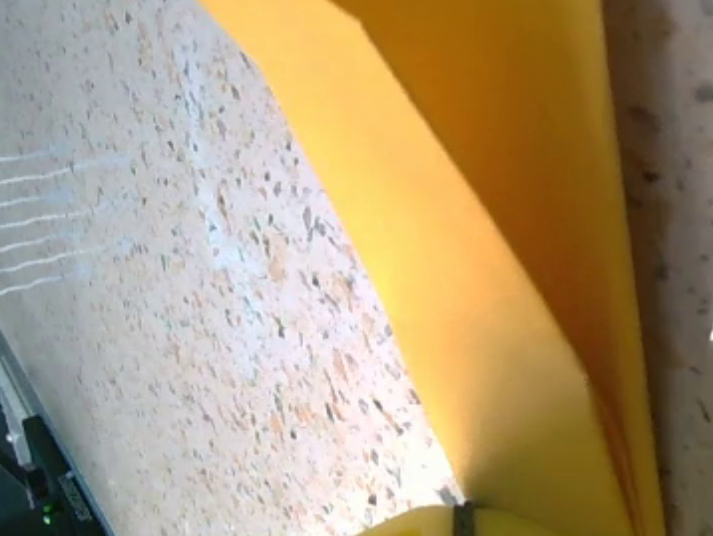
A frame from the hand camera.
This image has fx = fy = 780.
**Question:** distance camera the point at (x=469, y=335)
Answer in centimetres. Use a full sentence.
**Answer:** The depth of the point at (x=469, y=335) is 7.8 centimetres.

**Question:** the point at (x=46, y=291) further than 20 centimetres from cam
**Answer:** yes

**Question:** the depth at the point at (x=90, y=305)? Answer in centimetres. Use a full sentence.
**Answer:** In this image, the depth of the point at (x=90, y=305) is roughly 27.3 centimetres.

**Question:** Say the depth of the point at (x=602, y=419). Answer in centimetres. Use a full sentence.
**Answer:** The point at (x=602, y=419) appears at a camera distance of 6.6 centimetres.

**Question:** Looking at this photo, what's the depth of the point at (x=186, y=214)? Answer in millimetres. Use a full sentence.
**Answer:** Seen from the camera, the point at (x=186, y=214) lies at a depth of 162 millimetres.

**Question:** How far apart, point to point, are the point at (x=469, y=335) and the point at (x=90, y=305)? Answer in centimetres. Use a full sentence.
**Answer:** distance from the point at (x=469, y=335) to the point at (x=90, y=305) is roughly 21.9 centimetres

